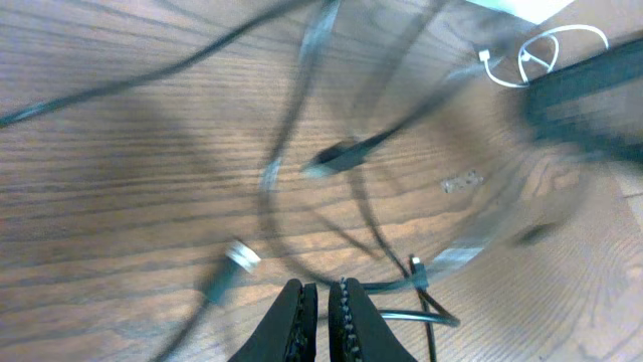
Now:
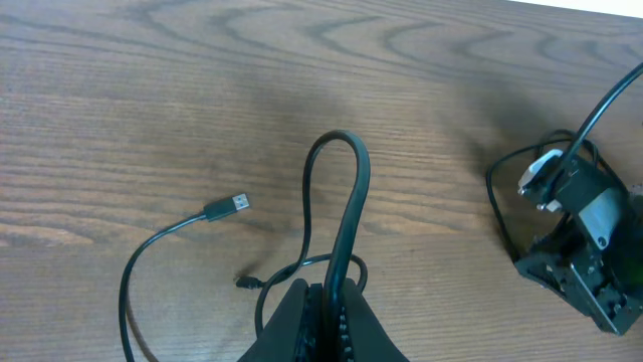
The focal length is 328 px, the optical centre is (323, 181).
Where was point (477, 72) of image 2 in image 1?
[300, 44]
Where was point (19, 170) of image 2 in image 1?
out of view
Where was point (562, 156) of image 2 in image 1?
moved
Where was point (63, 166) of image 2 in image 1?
out of view
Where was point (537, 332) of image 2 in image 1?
out of view
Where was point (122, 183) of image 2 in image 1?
out of view
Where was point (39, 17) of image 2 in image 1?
out of view
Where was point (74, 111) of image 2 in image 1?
out of view
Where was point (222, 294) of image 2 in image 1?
out of view
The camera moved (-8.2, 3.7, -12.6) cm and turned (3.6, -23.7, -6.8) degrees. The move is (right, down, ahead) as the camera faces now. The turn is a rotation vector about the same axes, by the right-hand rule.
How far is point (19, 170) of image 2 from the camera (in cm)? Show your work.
Match in image 1: out of view, so can't triangulate
Estimated depth ≈ 28.0 cm
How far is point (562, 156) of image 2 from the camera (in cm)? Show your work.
Match in image 1: it moved, so can't triangulate
Estimated depth ≈ 26.6 cm
